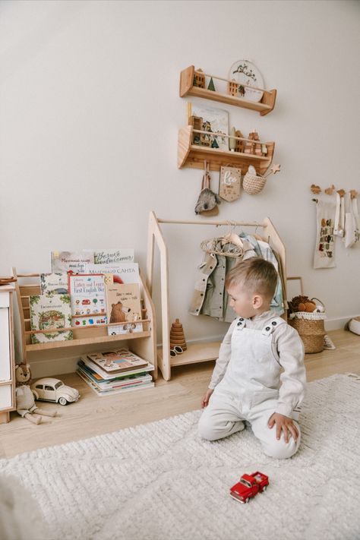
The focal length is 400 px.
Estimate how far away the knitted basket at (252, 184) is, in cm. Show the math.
Opposite edges: (242, 182), (264, 187)
Physical size ~ 14.8 cm
Size in pixels = sqrt((264 - 242)**2 + (187 - 182)**2) = 23 px
Distance from the camera = focal length * physical size / size in pixels = 400 * 14.8 / 23 = 257.4 cm
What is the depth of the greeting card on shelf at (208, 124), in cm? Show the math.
Opposite edges: (208, 105), (208, 147)
Physical size ~ 26.0 cm
Size in pixels = 147 - 105 = 42 px
Distance from the camera = focal length * physical size / size in pixels = 400 * 26.0 / 42 = 247.6 cm
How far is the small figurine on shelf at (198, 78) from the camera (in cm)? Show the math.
Opposite edges: (200, 68), (198, 87)
Physical size ~ 11.4 cm
Size in pixels = sqrt((200 - 198)**2 + (87 - 68)**2) = 19 px
Distance from the camera = focal length * physical size / size in pixels = 400 * 11.4 / 19 = 240.0 cm
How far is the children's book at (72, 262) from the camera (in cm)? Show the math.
Opposite edges: (50, 262), (94, 261)
Physical size ~ 22.3 cm
Size in pixels = sqrt((94 - 50)**2 + (262 - 261)**2) = 44 px
Distance from the camera = focal length * physical size / size in pixels = 400 * 22.3 / 44 = 202.7 cm
